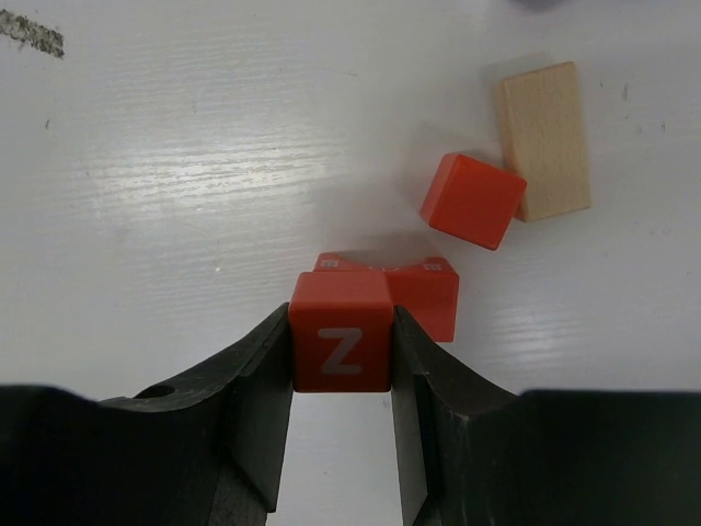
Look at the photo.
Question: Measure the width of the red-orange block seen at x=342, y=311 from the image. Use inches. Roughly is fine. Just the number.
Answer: 1

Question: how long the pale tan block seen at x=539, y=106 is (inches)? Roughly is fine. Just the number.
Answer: 2

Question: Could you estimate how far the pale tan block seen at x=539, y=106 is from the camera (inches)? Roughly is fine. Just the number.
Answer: 7

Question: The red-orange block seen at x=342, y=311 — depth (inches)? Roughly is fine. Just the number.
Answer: 5

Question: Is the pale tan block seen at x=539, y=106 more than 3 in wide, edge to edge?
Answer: No.

